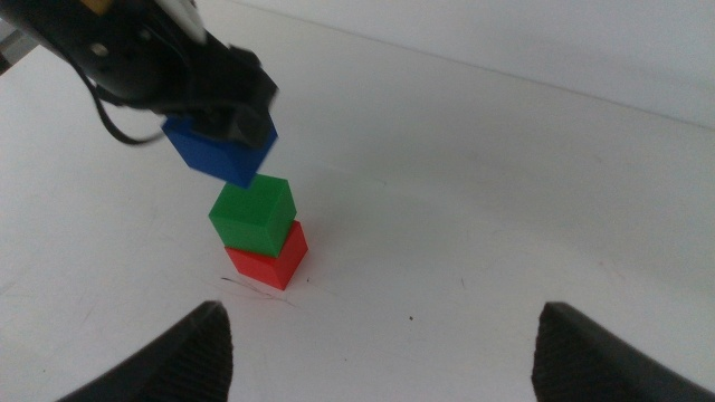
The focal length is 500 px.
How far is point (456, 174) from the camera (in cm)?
54.5
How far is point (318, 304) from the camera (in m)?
0.467
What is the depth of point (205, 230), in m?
0.528
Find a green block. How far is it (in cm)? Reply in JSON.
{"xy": [251, 216], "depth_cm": 40.4}
